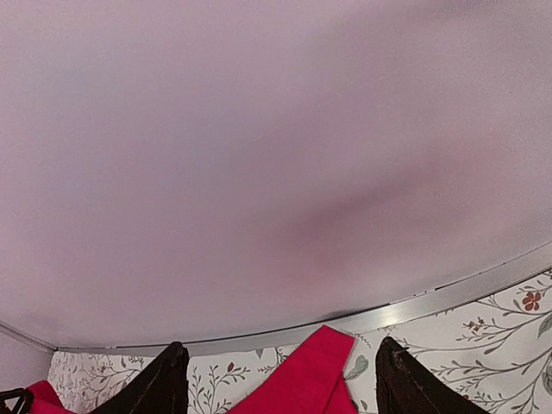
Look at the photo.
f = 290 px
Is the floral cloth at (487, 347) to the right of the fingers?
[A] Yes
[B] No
A
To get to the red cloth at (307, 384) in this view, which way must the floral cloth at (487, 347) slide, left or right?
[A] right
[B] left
B
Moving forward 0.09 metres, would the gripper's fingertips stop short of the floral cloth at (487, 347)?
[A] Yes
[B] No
B
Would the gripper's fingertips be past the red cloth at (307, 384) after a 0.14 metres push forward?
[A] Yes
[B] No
A
